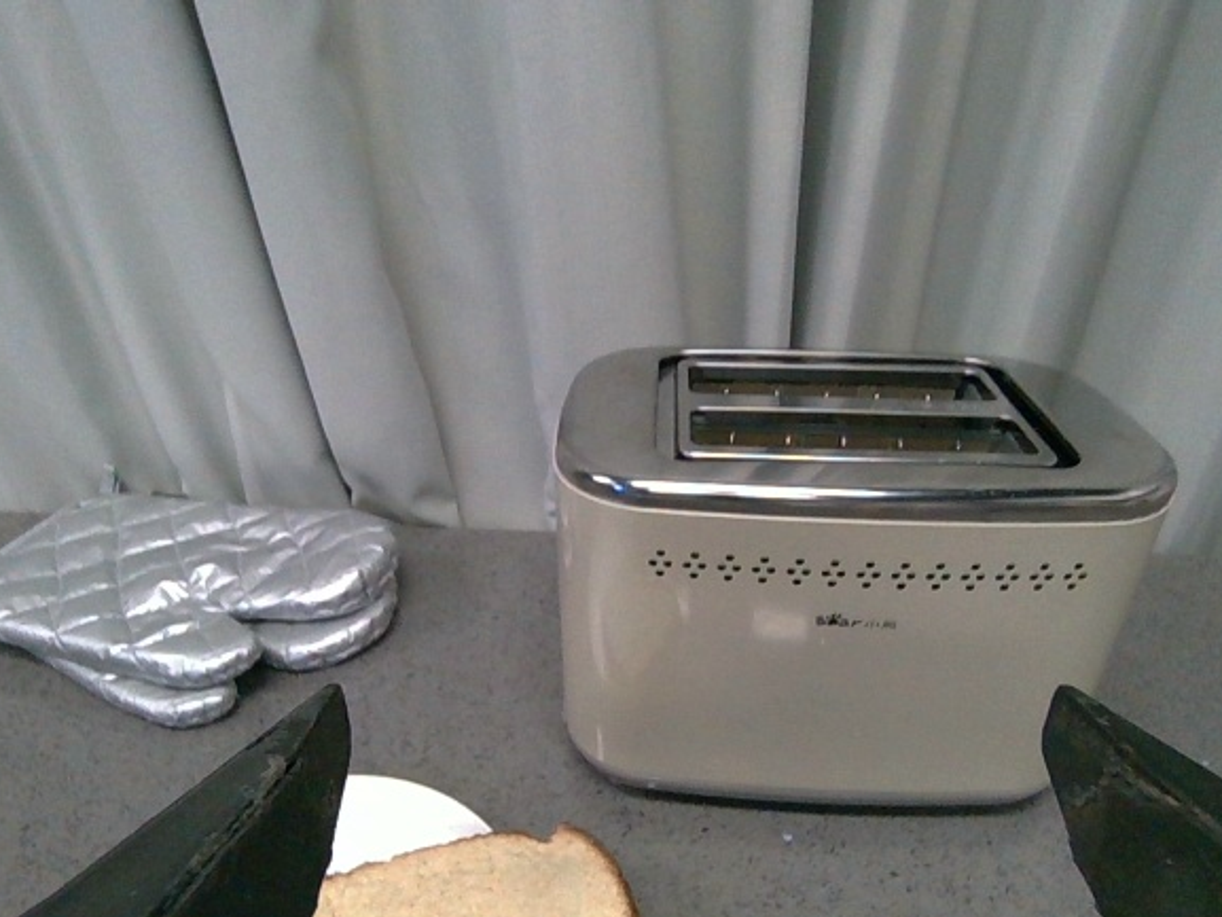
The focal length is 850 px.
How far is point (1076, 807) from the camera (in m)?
0.093
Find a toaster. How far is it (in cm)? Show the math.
Pixel: (843, 566)
Opposite edges: (560, 569), (1134, 587)
Apparent size = sqrt((1134 - 560)^2 + (587 - 569)^2) = 574 px
Physical size ≈ 23.1 cm
Depth = focal length * physical size / apparent size = 850 * 23.1 / 574 = 34.2 cm
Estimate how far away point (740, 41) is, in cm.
46.4
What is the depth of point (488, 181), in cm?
51.6
